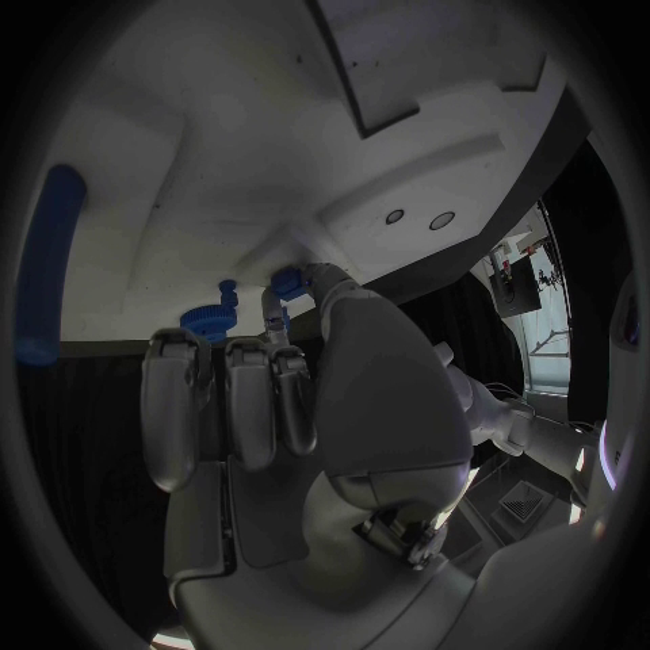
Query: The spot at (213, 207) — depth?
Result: The picture puts the spot at (213, 207) at a depth of 2.7 in.
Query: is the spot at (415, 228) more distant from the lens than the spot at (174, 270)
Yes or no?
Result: yes
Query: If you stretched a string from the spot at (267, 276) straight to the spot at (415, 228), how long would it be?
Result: Straight-line distance, the spot at (267, 276) to the spot at (415, 228): 4.6 in.
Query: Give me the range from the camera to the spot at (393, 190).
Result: Looking through the camera, the spot at (393, 190) is about 3.2 in away.
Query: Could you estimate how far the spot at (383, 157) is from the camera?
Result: The estimated depth of the spot at (383, 157) from the camera is 2.7 in.
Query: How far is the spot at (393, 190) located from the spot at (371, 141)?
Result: The actual distance between the spot at (393, 190) and the spot at (371, 141) is close to 1.1 in.
